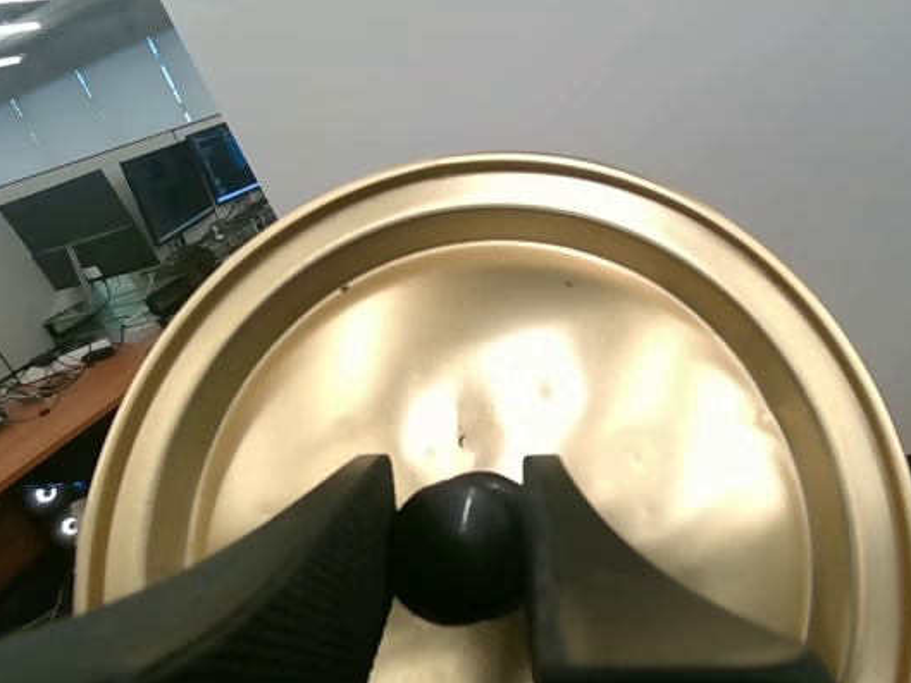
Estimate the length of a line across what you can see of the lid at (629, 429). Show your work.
Physical size ~ 15.3 cm
Edge pixels: (149, 358), (907, 471)
Size in pixels = sqrt((907 - 149)**2 + (471 - 358)**2) = 766 px
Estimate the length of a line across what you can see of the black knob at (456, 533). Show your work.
Physical size ~ 2.5 cm
Edge pixels: (456, 477), (456, 623)
Size in pixels = 623 - 477 = 146 px
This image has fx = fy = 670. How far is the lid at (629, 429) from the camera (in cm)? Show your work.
Depth = focal length * physical size / size in pixels = 670 * 15.3 / 766 = 13.4 cm
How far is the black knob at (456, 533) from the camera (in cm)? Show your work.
Depth = focal length * physical size / size in pixels = 670 * 2.5 / 146 = 11.5 cm
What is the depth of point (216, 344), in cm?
14.4
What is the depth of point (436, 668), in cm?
12.3
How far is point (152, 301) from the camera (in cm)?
247.8
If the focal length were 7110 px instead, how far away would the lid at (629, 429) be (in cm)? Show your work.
Depth = focal length * physical size / size in pixels = 7110 * 15.3 / 766 = 142.0 cm
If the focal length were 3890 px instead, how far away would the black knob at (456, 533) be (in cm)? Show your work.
Depth = focal length * physical size / size in pixels = 3890 * 2.5 / 146 = 66.6 cm
